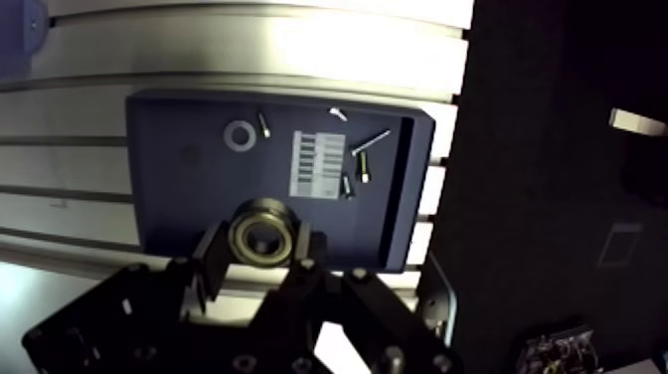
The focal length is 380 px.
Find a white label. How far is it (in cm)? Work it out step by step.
Location: (318, 148)
Edges: (314, 197), (319, 132)
Size in pixels = sqrt((319 - 314)^2 + (197 - 132)^2) = 65 px
Real size ≈ 4.9 cm
Distance = focal length * real size / size in pixels = 380 * 4.9 / 65 = 28.6 cm
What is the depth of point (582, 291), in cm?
163.0
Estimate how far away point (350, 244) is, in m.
0.306
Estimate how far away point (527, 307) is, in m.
1.631
